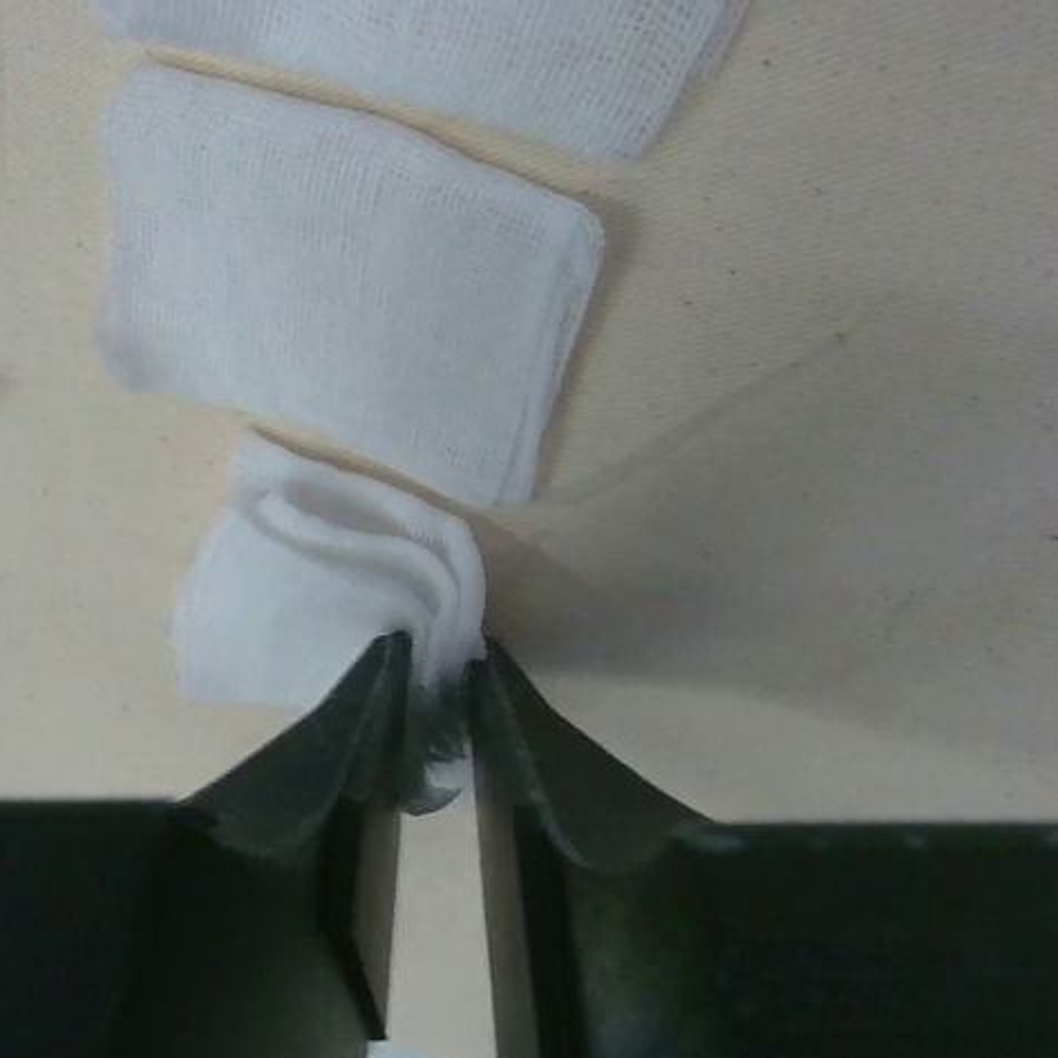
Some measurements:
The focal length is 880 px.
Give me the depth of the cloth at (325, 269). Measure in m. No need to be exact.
0.12
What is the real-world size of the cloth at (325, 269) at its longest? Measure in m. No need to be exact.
0.07
